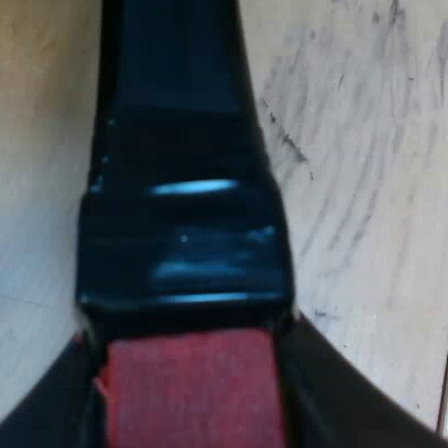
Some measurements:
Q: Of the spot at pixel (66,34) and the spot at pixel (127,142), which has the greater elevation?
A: the spot at pixel (127,142)
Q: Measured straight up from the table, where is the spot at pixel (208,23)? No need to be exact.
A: about 6in
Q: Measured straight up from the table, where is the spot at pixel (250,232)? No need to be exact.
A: about 6in
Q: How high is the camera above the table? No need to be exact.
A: about 9in
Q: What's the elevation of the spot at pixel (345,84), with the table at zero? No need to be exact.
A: about 0in
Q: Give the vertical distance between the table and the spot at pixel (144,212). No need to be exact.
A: about 6in
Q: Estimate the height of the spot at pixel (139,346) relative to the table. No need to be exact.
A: about 6in
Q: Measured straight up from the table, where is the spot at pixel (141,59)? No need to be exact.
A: about 6in
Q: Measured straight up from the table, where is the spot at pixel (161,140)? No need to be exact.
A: about 6in
